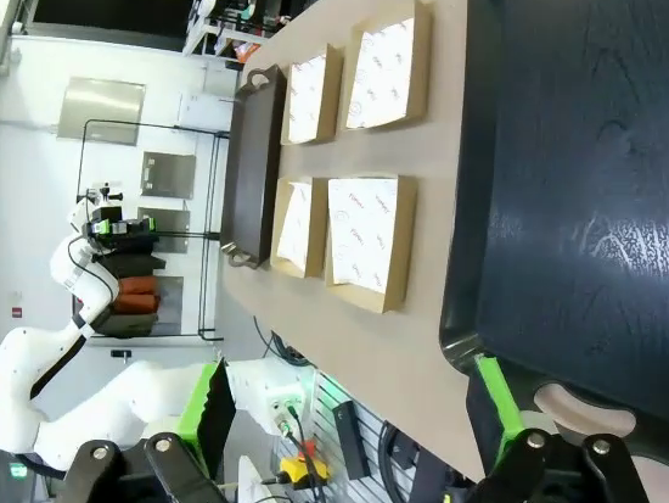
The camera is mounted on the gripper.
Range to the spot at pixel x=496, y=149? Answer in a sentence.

Looking through the camera, the spot at pixel x=496, y=149 is about 0.35m away.

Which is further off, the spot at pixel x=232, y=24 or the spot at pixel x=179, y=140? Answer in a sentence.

Given the spot at pixel x=232, y=24 and the spot at pixel x=179, y=140, the farther one from the lens is the spot at pixel x=179, y=140.

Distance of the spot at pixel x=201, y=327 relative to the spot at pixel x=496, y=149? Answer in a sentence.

From the spot at pixel x=496, y=149 to the spot at pixel x=201, y=327 it is 4.19m.

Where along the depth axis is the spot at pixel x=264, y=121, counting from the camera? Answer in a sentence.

Measured from the camera, the spot at pixel x=264, y=121 is 0.86m away.

